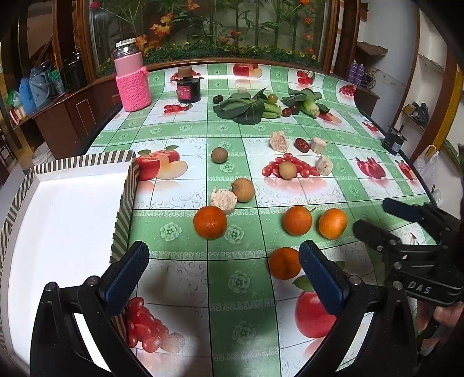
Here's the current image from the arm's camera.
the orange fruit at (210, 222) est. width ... 31mm
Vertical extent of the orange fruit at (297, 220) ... 28mm
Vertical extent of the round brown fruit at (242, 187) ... 23mm
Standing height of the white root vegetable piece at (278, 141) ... 29mm
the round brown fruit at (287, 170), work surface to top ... 20mm
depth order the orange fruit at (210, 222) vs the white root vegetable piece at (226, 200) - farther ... the white root vegetable piece
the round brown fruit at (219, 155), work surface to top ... 19mm
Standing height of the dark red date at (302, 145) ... 16mm
